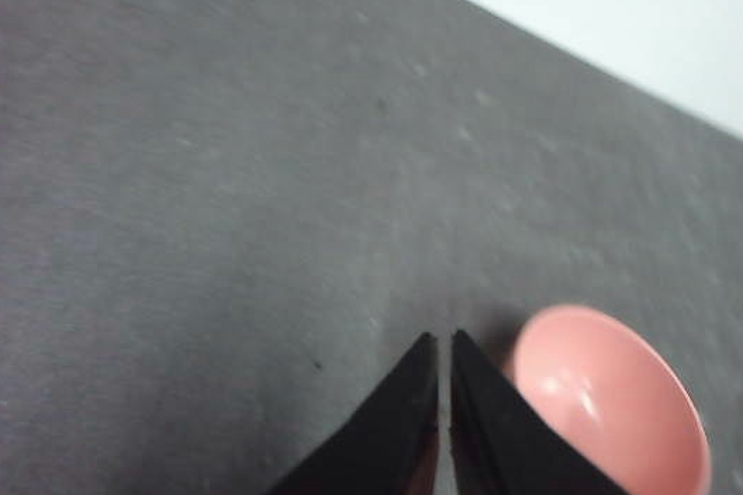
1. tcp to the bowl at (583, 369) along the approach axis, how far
218 mm
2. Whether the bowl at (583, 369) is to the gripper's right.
yes
